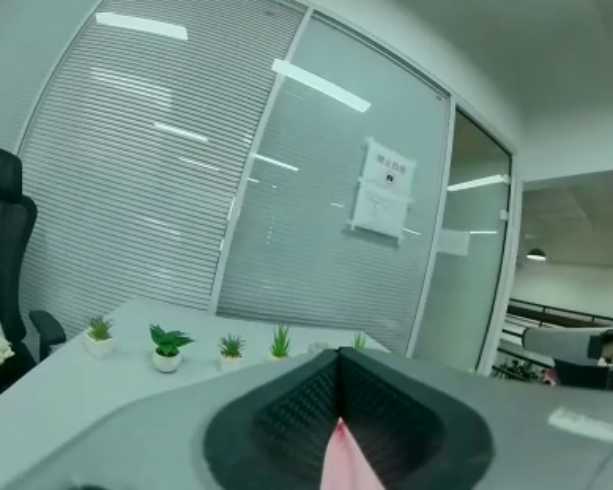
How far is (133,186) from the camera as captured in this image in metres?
0.845

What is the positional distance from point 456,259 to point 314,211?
3.775 ft

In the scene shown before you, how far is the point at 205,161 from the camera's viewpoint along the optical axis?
92.3 cm

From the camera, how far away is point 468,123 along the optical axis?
1.451 m

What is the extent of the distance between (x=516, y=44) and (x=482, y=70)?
1.517 feet

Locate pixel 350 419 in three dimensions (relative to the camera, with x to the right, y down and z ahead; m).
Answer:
(0.019, 0.084, 0.098)

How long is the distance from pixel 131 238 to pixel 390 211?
1198mm

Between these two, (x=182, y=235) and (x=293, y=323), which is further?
(x=293, y=323)

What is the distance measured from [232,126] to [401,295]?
1.205m

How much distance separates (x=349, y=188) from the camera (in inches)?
44.25

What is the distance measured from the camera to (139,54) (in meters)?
0.786

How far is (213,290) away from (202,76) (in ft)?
3.070

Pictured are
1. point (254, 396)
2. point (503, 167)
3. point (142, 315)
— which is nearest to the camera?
point (254, 396)

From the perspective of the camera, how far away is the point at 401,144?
3.948 feet

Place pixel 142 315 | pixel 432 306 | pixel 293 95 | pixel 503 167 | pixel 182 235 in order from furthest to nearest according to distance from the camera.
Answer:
pixel 503 167
pixel 432 306
pixel 293 95
pixel 182 235
pixel 142 315

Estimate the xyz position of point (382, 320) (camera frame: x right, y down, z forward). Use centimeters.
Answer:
(40.5, 41.7, 122.3)

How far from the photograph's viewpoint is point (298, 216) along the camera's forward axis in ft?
3.473

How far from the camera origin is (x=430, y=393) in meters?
0.064

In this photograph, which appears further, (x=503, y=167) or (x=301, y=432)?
(x=503, y=167)

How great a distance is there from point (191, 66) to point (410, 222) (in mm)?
1352

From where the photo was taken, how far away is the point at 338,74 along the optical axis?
107.0 cm

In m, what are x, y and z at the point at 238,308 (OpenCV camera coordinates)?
(-0.293, 0.272, 1.001)
